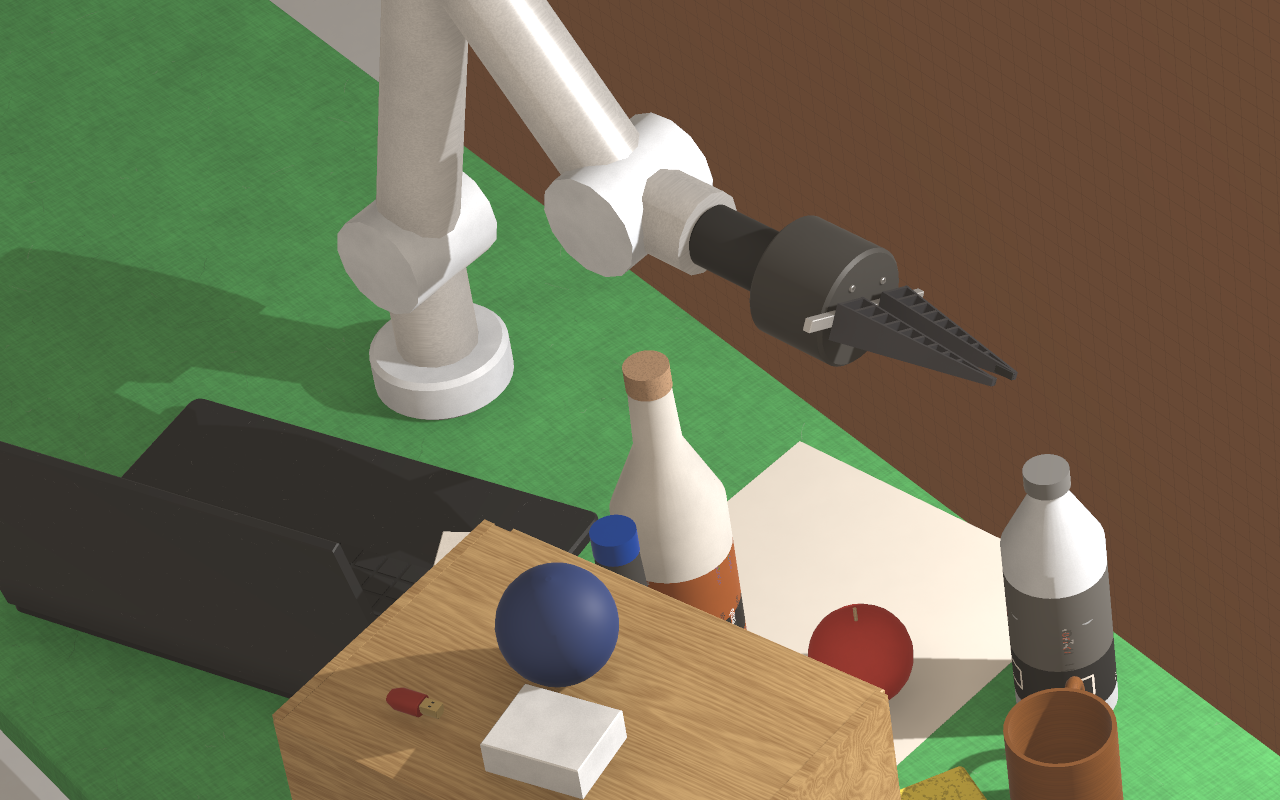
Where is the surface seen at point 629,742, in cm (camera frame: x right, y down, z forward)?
(-0.6, 19.8, 273.7)

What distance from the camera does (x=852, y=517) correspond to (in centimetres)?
330.2

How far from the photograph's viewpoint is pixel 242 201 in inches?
144.62

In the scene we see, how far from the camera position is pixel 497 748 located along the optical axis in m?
2.714

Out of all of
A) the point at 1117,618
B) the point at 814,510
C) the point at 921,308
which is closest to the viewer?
the point at 921,308

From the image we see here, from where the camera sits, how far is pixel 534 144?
446.9cm

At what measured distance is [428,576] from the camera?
112.94 inches

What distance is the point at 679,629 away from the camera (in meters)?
2.805

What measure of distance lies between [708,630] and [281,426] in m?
0.714

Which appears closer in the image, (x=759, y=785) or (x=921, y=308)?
(x=759, y=785)

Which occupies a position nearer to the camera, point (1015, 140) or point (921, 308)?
point (921, 308)

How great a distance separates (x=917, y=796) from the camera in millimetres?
3047

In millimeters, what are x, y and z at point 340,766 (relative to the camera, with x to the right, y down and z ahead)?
(-175, 214, 2769)

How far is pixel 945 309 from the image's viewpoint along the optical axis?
3.943m

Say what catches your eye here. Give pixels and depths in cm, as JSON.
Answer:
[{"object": "box", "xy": [553, 741], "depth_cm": 271.2}, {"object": "mug", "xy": [1063, 746], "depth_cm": 305.2}]

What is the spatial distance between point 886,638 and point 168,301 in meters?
0.737

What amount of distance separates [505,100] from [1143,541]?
91.4 cm

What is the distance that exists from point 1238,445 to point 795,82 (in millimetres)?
550
